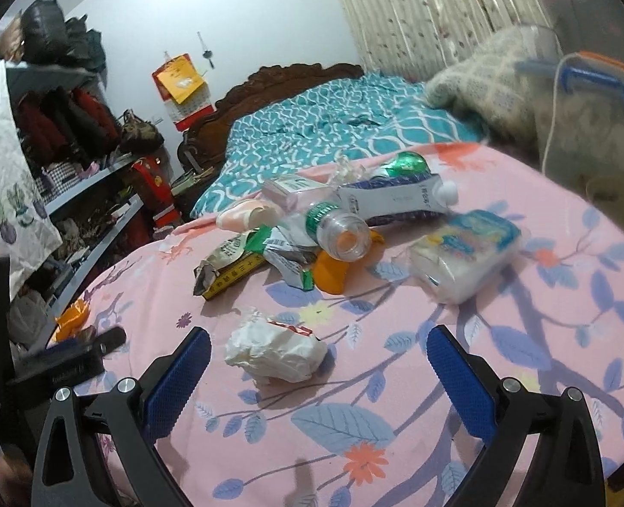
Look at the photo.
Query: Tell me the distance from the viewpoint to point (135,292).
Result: 43cm
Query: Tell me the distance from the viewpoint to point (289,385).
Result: 19cm
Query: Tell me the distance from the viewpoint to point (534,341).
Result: 13cm
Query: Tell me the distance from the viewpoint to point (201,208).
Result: 76cm
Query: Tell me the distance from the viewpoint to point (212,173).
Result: 188cm
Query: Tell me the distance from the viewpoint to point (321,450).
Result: 14cm
